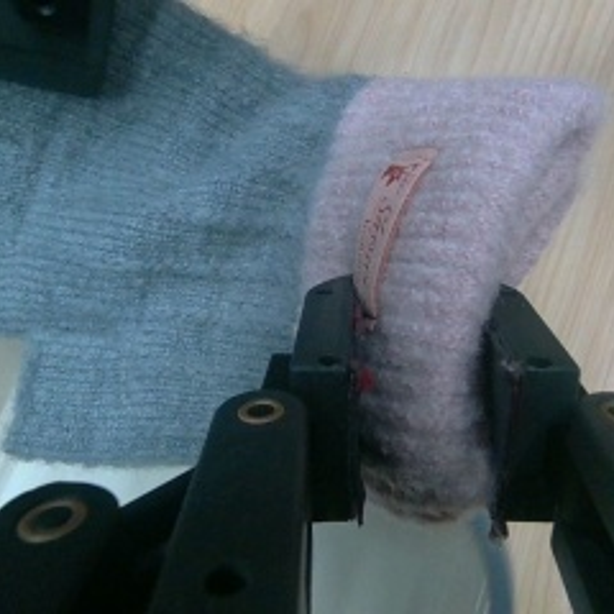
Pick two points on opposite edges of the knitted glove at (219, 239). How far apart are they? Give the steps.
True size ≈ 9.0 cm
Edge pixels: (187, 459), (248, 44)
Size in the image = sqrt((248 - 187)^2 + (459 - 44)^2) = 419 px
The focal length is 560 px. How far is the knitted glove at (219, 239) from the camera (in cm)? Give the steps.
Distance from the camera = focal length * true size / size in the image = 560 * 9.0 / 419 = 12.0 cm
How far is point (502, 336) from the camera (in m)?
0.081
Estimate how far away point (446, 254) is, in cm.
9.1
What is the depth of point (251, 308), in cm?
12.0
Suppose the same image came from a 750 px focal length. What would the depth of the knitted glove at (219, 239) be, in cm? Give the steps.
Distance from the camera = focal length * true size / size in the image = 750 * 9.0 / 419 = 16.1 cm
